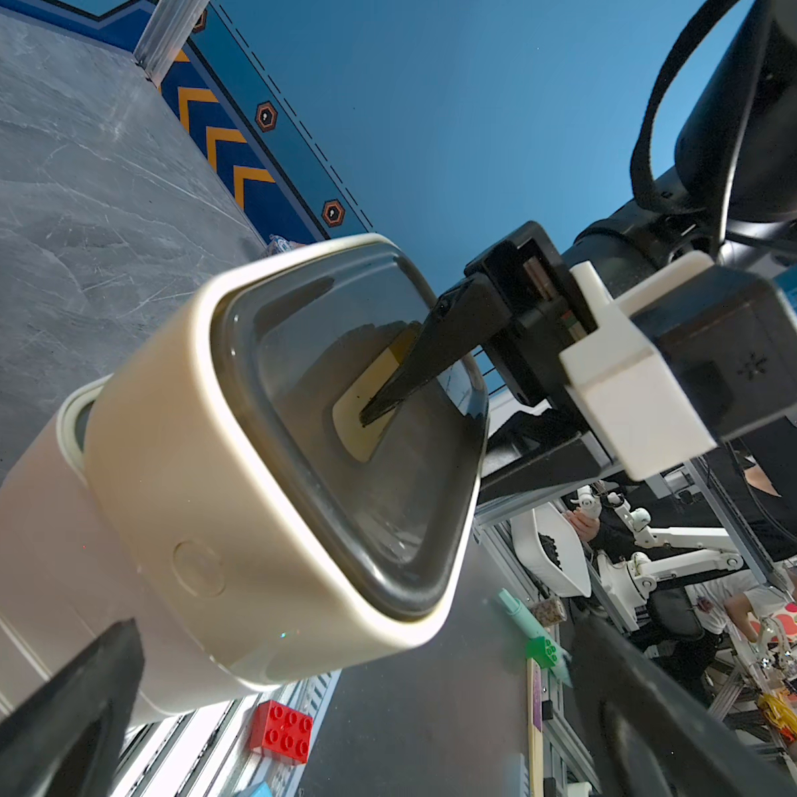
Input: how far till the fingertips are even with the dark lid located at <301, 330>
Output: 2.9 in
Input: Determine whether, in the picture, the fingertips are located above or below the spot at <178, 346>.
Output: below
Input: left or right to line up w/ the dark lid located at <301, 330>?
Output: left
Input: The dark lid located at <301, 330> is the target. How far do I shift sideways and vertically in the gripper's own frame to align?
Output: left: 0.7 in and up: 1.6 in
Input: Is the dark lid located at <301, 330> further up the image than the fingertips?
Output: yes
